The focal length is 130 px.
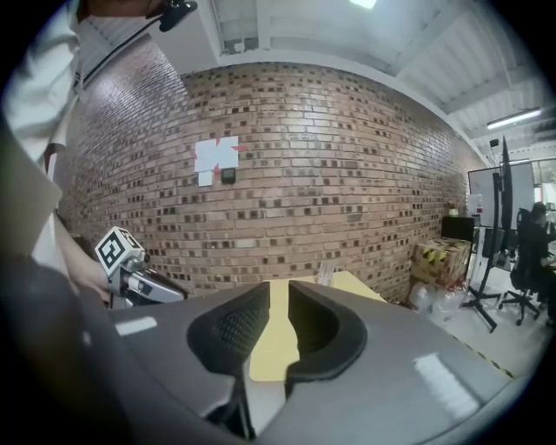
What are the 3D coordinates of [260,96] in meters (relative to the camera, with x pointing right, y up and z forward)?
(-0.130, 0.880, 0.742)

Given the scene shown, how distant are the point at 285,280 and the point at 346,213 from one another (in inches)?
23.66

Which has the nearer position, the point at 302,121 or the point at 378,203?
the point at 302,121

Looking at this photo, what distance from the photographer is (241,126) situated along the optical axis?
29.69 inches

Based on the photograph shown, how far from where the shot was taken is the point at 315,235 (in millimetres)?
821

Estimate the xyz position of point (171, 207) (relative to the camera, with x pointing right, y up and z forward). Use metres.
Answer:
(-0.739, 0.074, 0.765)

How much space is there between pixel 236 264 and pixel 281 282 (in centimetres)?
31.4

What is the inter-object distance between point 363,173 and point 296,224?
0.606 metres

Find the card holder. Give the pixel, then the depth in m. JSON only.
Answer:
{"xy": [325, 275], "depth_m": 0.700}

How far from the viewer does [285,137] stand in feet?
2.536

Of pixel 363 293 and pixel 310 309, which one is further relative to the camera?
pixel 363 293

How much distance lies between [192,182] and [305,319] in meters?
0.949

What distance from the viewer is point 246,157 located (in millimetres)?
771

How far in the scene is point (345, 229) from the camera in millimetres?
829

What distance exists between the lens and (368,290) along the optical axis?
0.572 meters

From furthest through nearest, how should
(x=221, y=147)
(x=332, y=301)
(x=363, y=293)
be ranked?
1. (x=221, y=147)
2. (x=363, y=293)
3. (x=332, y=301)

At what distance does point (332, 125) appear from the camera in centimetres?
77.9

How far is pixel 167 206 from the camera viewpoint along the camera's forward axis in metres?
0.763
